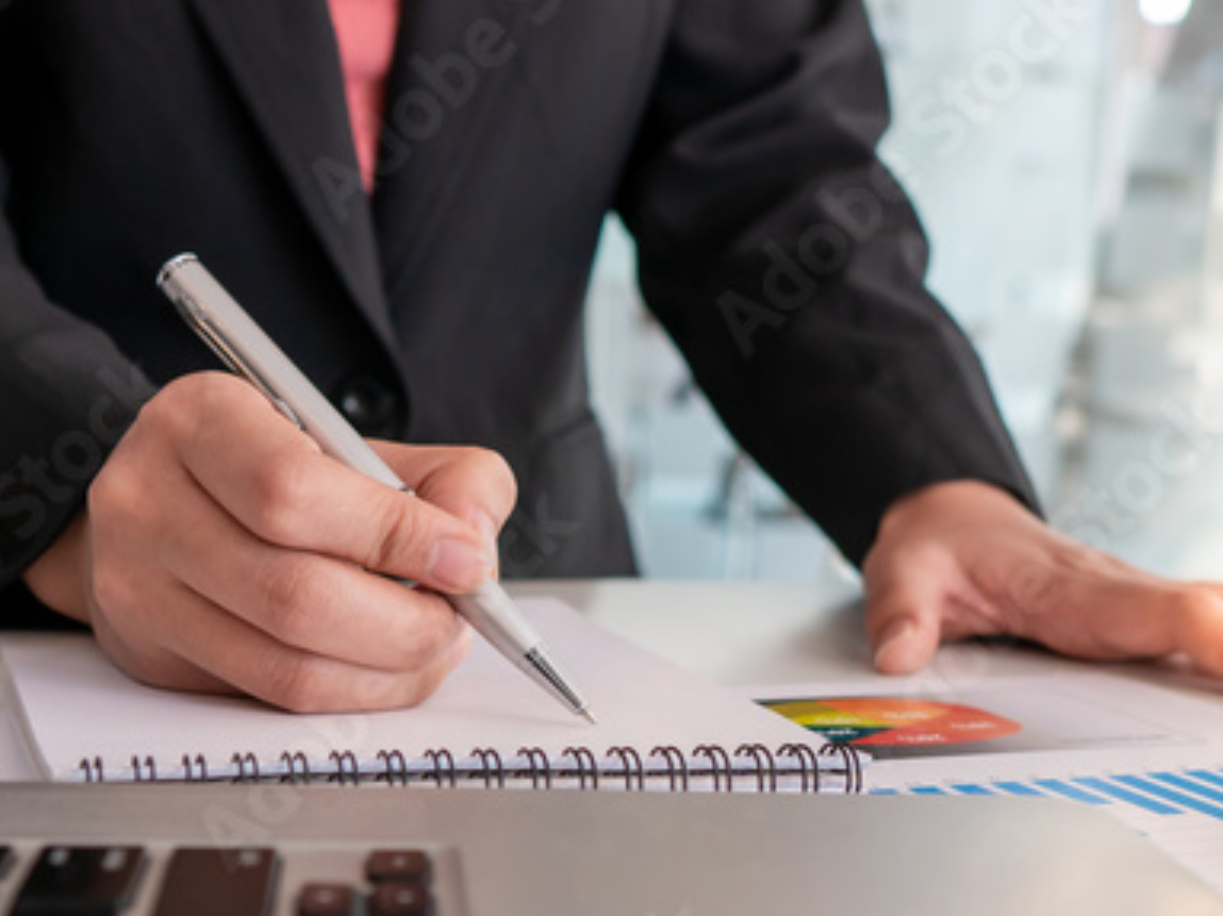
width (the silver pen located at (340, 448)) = 0.8cm
